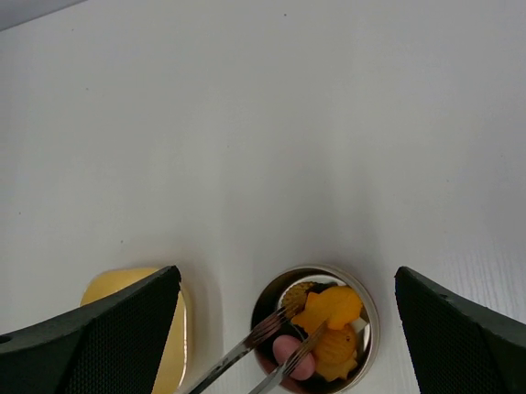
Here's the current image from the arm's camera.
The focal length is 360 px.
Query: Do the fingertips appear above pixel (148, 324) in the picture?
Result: Yes.
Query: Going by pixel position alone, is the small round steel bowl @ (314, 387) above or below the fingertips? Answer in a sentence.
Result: The small round steel bowl @ (314, 387) appears below the fingertips in the 2D image.
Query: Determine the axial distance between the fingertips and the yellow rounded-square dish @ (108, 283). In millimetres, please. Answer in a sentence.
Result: The approach-axis offset between the TCP and the yellow rounded-square dish @ (108, 283) is 130 mm.
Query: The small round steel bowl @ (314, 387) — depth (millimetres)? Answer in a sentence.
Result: The camera sees the small round steel bowl @ (314, 387) at a depth of 312 mm.
